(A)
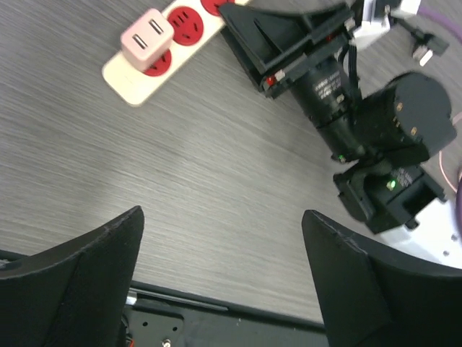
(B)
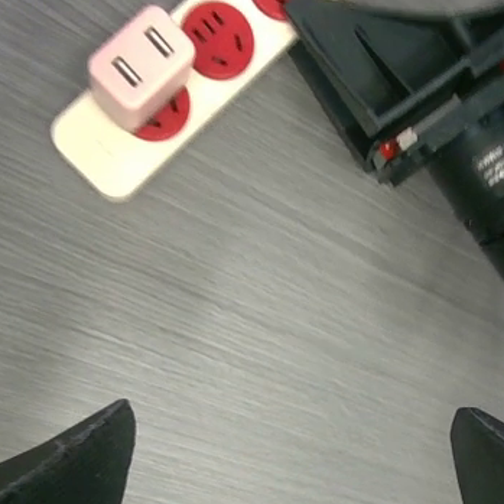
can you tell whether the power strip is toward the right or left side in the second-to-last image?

Left

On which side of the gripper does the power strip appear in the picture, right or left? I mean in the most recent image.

Left

